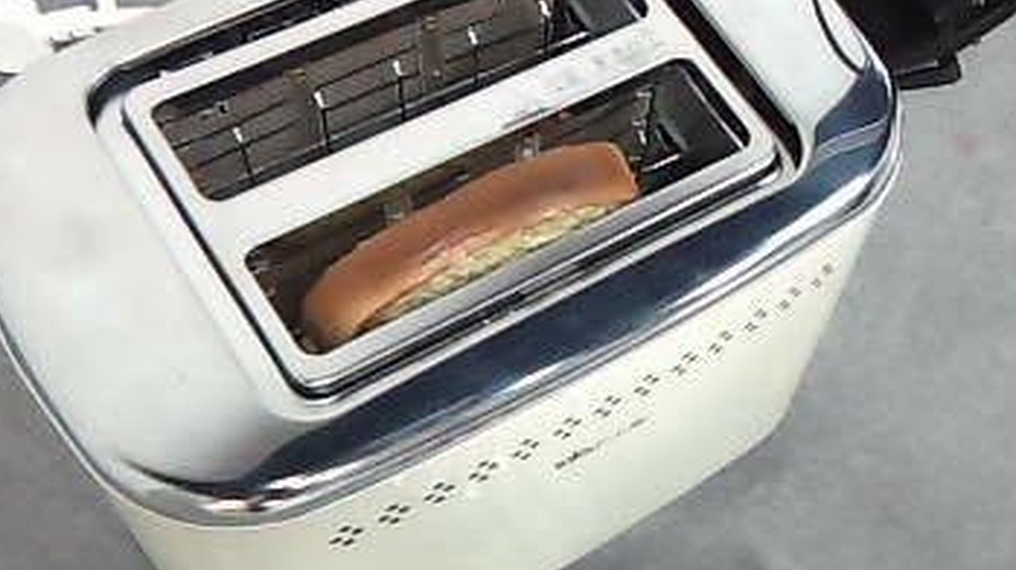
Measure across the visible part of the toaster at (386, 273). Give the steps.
True size ≈ 24.4 cm
Edge pixels: (62, 435), (859, 37)
Apparent size = √((859 − 62)² + (435 − 37)²) = 891 px
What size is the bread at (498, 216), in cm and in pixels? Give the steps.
True size ≈ 9.9 cm
Edge pixels: (303, 315), (620, 156)
Apparent size = √((620 − 303)² + (315 − 156)²) = 355 px
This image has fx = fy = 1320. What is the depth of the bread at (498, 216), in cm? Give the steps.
Distance = focal length × true size / apparent size = 1320 × 9.9 / 355 = 36.8 cm
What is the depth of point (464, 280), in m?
0.336
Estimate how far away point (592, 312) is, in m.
0.340
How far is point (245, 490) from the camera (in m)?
0.312
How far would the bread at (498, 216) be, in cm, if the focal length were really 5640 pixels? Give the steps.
Distance = focal length × true size / apparent size = 5640 × 9.9 / 355 = 157.3 cm
